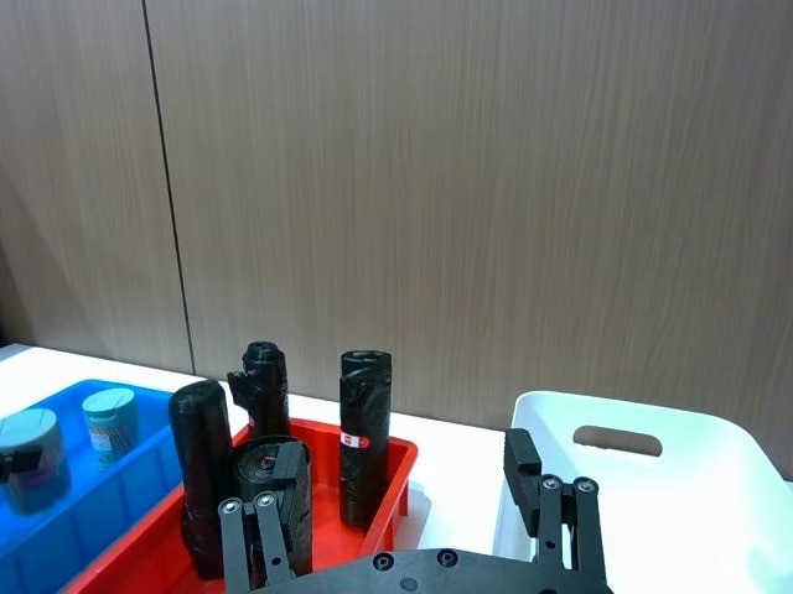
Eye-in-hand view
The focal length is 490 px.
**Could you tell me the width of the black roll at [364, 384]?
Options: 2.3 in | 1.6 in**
1.6 in

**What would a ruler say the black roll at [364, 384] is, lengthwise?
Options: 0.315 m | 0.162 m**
0.162 m

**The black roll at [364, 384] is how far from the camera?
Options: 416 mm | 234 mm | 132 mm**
416 mm

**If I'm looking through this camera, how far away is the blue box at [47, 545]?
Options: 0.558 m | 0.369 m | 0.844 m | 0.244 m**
0.369 m

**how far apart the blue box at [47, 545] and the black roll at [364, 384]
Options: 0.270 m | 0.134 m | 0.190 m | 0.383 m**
0.270 m

